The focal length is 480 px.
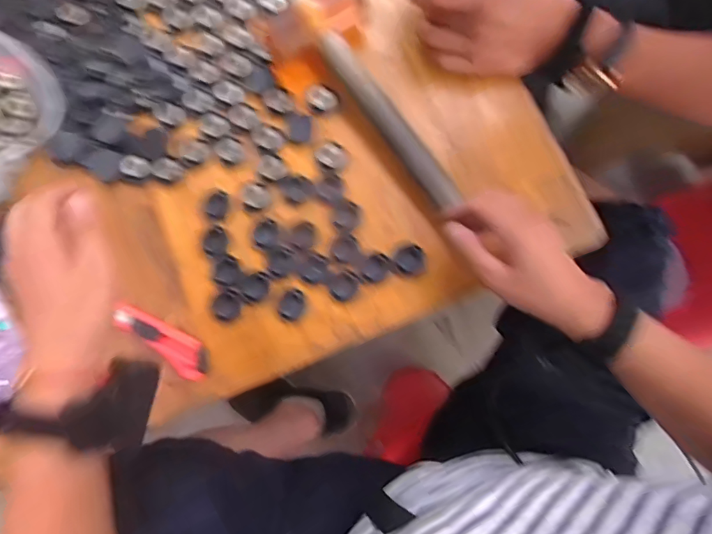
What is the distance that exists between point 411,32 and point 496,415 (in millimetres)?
438

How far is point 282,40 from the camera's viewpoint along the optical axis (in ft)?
1.701

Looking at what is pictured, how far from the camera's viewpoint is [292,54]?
51.2cm

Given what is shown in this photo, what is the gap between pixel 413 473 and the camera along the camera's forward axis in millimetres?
535

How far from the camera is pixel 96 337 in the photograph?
28.9 centimetres

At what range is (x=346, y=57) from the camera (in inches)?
19.51

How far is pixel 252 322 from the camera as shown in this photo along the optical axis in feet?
1.532

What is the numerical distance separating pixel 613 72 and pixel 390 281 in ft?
0.996

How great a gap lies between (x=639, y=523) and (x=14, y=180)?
61.6cm

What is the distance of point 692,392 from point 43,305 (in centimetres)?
45.8

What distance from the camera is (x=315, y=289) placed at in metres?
0.474

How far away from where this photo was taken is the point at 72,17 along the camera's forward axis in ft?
1.738

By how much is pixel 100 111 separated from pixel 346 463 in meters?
0.513

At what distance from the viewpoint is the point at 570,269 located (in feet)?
1.279

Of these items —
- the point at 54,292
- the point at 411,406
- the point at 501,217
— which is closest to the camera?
the point at 54,292

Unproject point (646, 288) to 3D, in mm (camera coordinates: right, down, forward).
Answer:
(360, 27, 618)

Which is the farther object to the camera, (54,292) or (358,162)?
(358,162)

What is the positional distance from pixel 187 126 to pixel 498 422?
1.586 ft

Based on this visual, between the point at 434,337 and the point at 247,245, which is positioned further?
the point at 434,337

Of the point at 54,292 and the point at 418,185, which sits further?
the point at 418,185

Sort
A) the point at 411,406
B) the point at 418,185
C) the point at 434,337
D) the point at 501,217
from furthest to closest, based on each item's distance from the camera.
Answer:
the point at 434,337
the point at 411,406
the point at 418,185
the point at 501,217

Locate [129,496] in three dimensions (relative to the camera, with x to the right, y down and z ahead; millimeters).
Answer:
(-254, 258, 520)

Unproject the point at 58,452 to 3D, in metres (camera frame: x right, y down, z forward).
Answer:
(-0.175, 0.110, 0.271)
